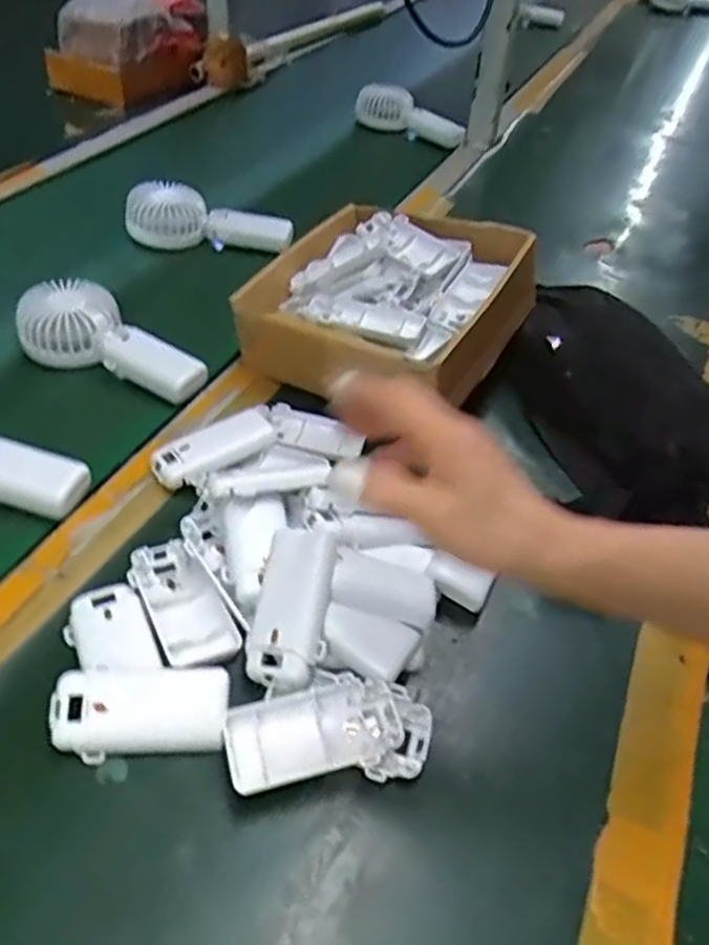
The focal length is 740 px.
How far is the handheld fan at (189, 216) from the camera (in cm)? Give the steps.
Endpoints: (124, 217), (292, 223)
Physical size ≈ 19.2 cm
Size in the image = √((292 − 124)² + (223 − 217)²) = 168 px
Depth = focal length × physical size / size in the image = 740 × 19.2 / 168 = 84.6 cm
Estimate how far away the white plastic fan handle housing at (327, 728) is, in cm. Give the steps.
Endpoints: (224, 743), (432, 723)
Physical size ≈ 11.6 cm
Size in the image = √((432 − 224)² + (743 − 723)²) = 209 px
Depth = focal length × physical size / size in the image = 740 × 11.6 / 209 = 41.1 cm
